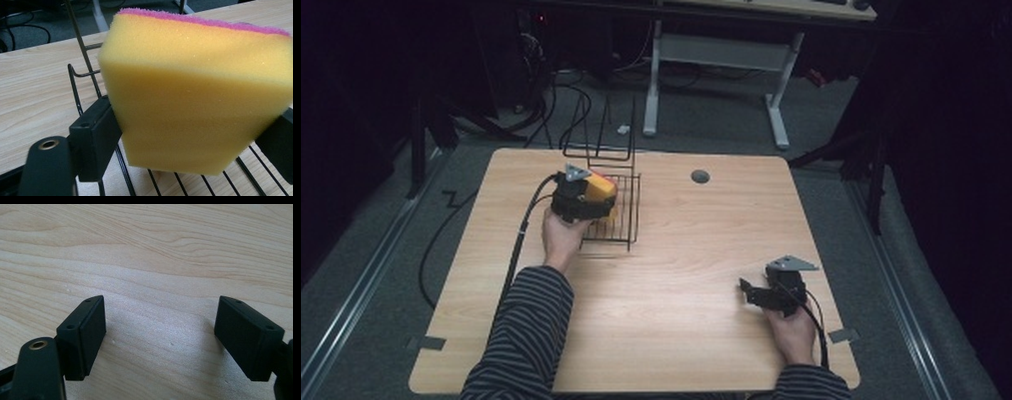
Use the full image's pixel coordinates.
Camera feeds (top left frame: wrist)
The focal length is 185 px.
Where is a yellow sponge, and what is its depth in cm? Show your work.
Position in the image: (196, 98)
Opposite edges: (105, 83), (285, 109)
Apparent size = √((285 - 105)² + (109 - 83)²) = 182 px
Actual size ≈ 5.8 cm
Distance = focal length × actual size / apparent size = 185 × 5.8 / 182 = 5.9 cm
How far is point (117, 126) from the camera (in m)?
0.08
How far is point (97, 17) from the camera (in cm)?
133.2
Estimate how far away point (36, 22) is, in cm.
134.9
